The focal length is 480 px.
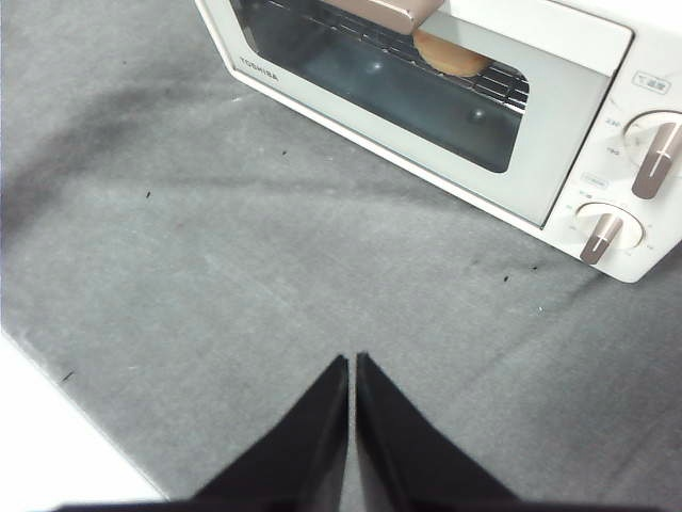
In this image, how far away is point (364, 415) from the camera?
9.9 centimetres

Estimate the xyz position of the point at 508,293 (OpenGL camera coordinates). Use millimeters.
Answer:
(115, -28, -347)

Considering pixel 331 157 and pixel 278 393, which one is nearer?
pixel 278 393

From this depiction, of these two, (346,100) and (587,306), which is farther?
(346,100)

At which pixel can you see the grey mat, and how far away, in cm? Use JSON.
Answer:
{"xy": [214, 268], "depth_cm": 38.6}

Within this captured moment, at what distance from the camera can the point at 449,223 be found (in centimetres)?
37.7

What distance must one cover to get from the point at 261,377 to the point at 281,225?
123 mm

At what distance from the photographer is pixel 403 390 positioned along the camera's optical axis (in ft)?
1.076

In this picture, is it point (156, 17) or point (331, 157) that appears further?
point (156, 17)

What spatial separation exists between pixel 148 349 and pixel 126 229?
112mm

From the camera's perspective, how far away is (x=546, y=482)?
0.295 m

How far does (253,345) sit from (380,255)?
118 mm

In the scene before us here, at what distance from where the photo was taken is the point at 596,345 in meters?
0.325

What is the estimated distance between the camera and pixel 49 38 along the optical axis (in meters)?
0.533

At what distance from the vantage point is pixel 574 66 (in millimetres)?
207

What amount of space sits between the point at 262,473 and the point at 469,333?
0.934 feet

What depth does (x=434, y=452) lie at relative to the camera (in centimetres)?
7.7

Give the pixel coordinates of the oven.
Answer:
[426, 96]

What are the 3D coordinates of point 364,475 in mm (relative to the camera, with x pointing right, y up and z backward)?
(3, -49, -107)
